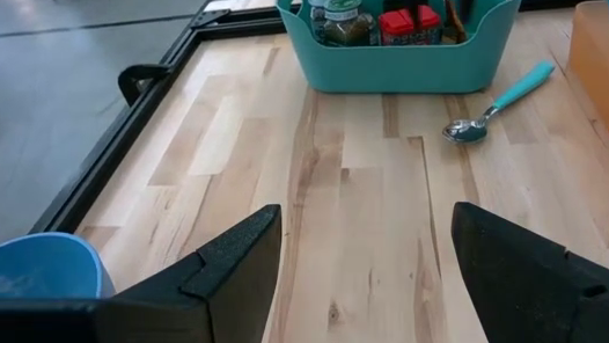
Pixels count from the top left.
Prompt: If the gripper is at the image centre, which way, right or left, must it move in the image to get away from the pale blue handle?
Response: Left.

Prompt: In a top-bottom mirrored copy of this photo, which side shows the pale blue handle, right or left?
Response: Right.

